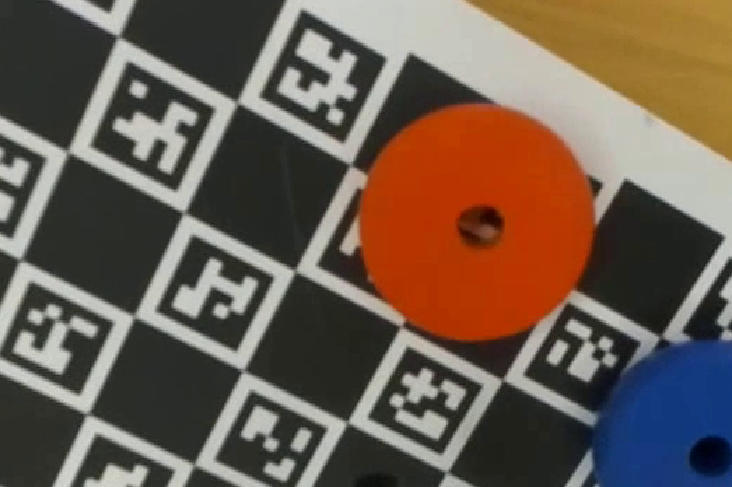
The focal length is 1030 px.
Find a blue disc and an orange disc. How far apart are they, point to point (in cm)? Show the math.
Blue disc: at (703, 428), depth ≈ 17.1 cm
Orange disc: at (473, 205), depth ≈ 15.8 cm
Offset across the image ≈ 5.2 cm
Depth offset = 17.1 − 15.8 = 1.3 cm
Distance = √(offset across the image² + depth offset²) = √(5.2² + 1.3²) = 5.4 cm
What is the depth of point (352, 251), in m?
0.17
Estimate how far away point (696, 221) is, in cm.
17.0
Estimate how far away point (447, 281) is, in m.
0.16
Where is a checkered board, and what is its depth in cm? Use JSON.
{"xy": [13, 372], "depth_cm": 17.4}
